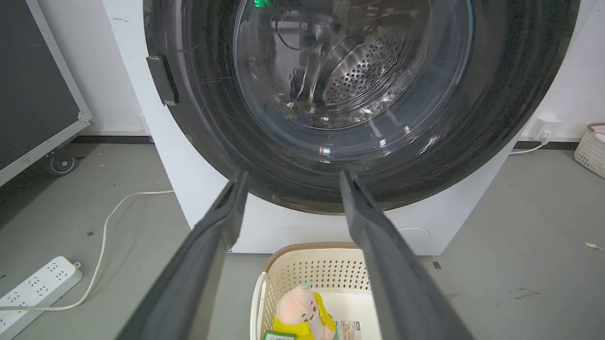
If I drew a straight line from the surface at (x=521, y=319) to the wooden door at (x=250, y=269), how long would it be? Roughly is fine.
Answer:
not in this picture
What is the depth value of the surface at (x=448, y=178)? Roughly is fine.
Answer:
~346 mm
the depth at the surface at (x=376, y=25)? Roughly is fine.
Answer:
~313 mm
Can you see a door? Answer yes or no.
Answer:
yes
